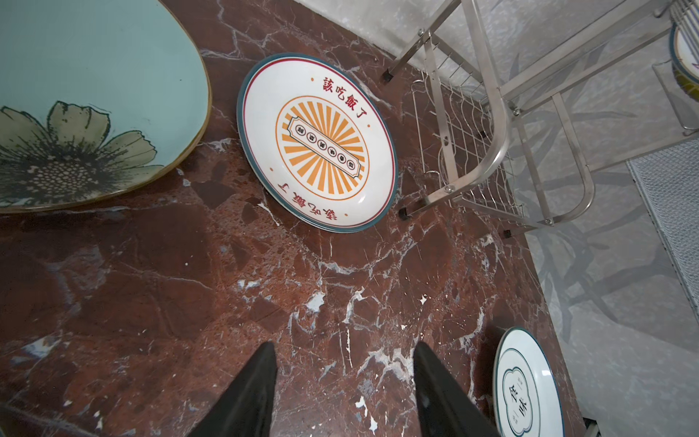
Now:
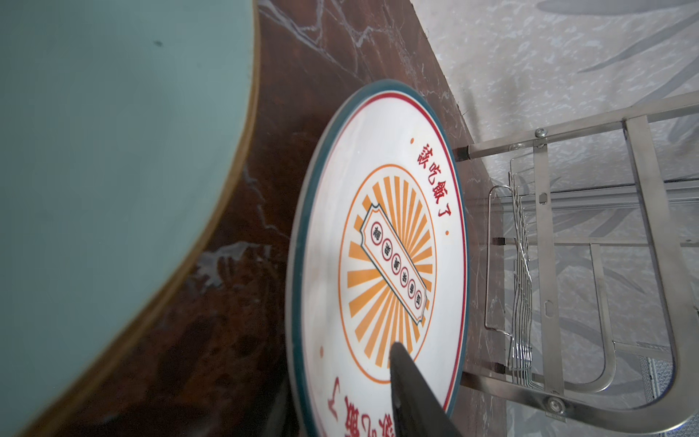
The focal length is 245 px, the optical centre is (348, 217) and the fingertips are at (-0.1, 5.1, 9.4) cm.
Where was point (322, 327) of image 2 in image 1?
[270, 162]
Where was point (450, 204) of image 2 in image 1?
[364, 108]
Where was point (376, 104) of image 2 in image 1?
[269, 69]
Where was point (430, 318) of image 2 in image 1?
[367, 176]
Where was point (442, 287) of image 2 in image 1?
[374, 158]
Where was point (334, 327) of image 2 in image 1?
[280, 166]
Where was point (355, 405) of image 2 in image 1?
[302, 197]
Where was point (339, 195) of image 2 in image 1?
[263, 114]
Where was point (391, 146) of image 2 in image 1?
[296, 86]
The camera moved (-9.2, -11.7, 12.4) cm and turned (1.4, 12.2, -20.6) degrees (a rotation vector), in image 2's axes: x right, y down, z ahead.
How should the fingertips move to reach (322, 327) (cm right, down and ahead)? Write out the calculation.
Same point in image 1: (270, 162)
Lens distortion: small, but non-square pixels can throw off triangulation
Depth by eye ~ 9.7 cm
Right of the camera ~ -1.0 cm
Down from the camera ~ 4.0 cm
From the fingertips = (right, down, depth) - fingertips = (-1.0, 4.0, 9.7) - (-0.1, 5.1, 9.4) = (-0.9, -1.1, 0.3) cm
Would the fingertips close on that exact spot? maybe
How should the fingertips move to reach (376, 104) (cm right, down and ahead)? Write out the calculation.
Same point in image 1: (269, 69)
Lens distortion: small, but non-square pixels can throw off triangulation
Depth by eye ~ 11.8 cm
Right of the camera ~ 1.4 cm
Down from the camera ~ -5.1 cm
From the fingertips = (right, down, depth) - fingertips = (1.4, -5.1, 11.8) - (-0.1, 5.1, 9.4) = (1.5, -10.2, 2.4) cm
Would the fingertips close on that exact spot? no
